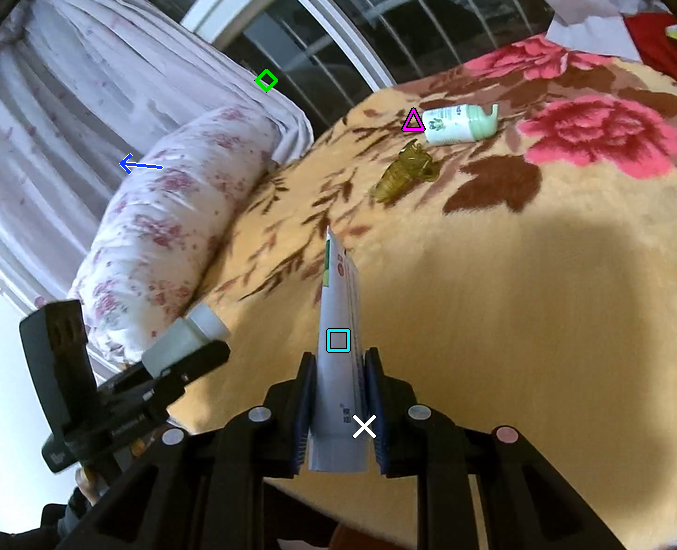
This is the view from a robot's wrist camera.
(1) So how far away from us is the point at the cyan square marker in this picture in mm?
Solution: roughly 116 mm
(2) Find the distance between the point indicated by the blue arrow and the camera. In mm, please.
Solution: roughly 783 mm
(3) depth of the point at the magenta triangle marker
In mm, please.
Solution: roughly 428 mm
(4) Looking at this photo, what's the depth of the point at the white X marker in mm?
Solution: roughly 96 mm
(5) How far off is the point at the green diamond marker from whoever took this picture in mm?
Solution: roughly 713 mm
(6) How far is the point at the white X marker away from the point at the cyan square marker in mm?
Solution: roughly 37 mm
